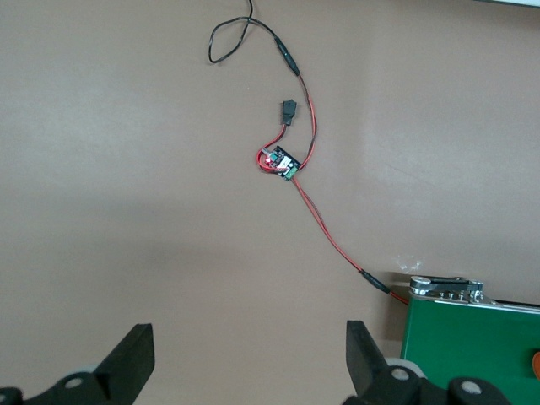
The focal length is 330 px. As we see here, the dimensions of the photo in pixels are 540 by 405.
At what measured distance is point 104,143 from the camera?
1.728 ft

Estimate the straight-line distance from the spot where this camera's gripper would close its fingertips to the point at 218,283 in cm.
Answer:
39.6

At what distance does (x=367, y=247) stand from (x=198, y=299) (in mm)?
294

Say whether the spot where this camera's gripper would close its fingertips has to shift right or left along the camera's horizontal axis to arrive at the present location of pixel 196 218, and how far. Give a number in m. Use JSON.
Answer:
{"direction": "left", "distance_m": 0.115}

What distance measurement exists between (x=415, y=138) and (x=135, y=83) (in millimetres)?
456

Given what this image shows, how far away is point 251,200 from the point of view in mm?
533

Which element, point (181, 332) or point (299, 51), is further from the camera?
point (181, 332)

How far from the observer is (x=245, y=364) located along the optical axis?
1.827ft

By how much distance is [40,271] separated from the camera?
546 millimetres

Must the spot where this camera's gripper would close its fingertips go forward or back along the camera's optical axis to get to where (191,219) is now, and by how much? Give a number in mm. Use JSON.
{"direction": "forward", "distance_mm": 373}

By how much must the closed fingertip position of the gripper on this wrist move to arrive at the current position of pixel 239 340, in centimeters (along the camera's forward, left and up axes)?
(38.9, 4.7, -16.6)

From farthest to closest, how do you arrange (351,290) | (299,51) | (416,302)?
(351,290) → (299,51) → (416,302)

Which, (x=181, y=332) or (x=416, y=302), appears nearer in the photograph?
(x=416, y=302)

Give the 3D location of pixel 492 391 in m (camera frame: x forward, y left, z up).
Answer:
(0.094, -0.063, -0.053)

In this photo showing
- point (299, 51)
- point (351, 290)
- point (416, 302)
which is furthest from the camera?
point (351, 290)

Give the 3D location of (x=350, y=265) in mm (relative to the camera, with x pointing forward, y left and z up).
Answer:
(540, -129, -98)

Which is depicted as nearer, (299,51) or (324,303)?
(299,51)

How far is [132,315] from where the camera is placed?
551 millimetres

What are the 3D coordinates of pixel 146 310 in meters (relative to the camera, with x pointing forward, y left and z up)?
(0.551, 0.214, -0.177)

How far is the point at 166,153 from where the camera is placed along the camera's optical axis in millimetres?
528

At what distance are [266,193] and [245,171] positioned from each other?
49 mm

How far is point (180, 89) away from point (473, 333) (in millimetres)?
580

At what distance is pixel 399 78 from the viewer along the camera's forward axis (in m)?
0.51

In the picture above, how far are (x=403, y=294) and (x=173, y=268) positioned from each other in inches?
15.22

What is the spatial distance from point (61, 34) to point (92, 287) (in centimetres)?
41.2

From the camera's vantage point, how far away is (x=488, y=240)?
0.53m

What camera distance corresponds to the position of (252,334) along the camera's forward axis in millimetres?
553
